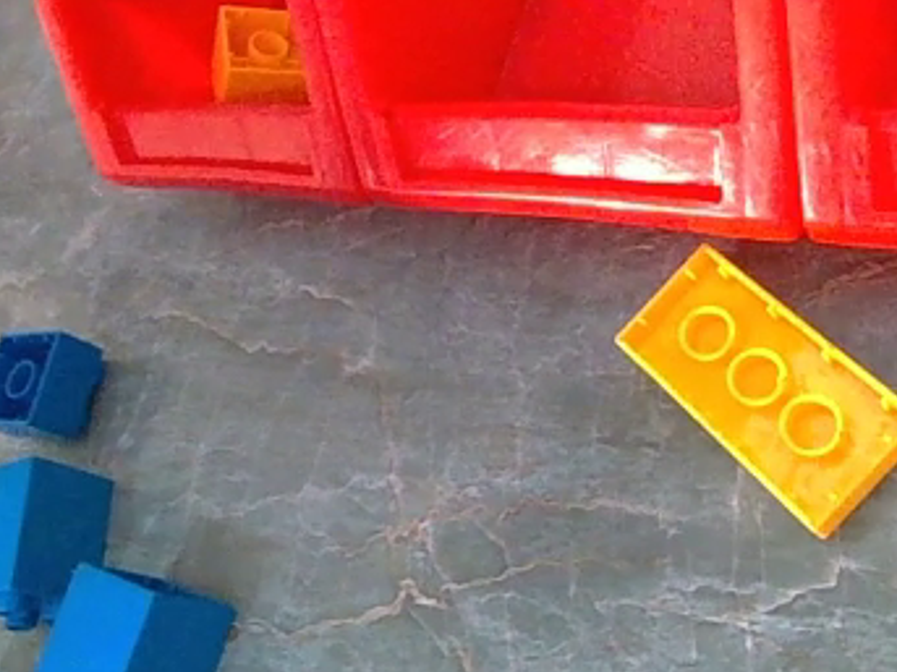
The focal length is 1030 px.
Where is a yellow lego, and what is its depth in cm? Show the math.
Location: (801, 414)
Endpoints: (665, 285), (877, 483)
Apparent size = √((877 - 665)² + (483 - 285)²) = 290 px
Physical size ≈ 6.4 cm
Distance from the camera = focal length × physical size / apparent size = 1030 × 6.4 / 290 = 22.7 cm
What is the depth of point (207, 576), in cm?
28.9
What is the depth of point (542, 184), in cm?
24.9
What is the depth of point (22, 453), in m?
0.353
